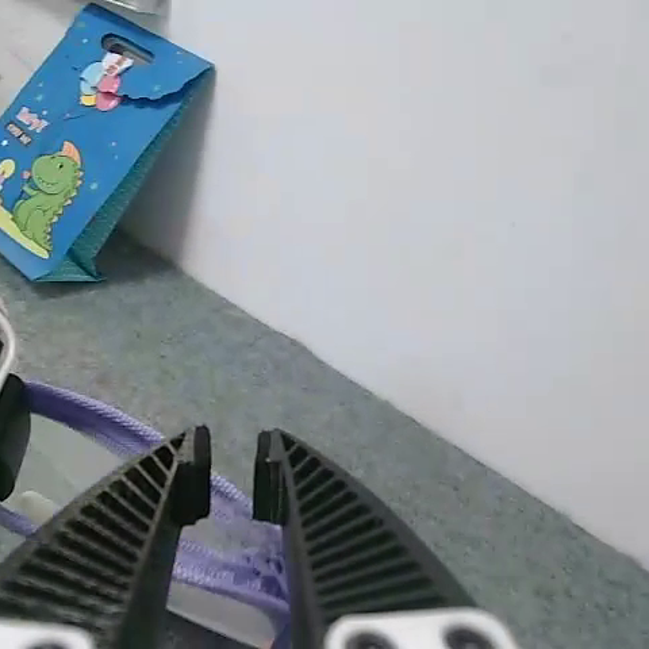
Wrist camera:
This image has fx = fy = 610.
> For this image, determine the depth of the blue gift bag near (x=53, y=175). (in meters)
0.613m.
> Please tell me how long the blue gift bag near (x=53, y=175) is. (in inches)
10.7in.
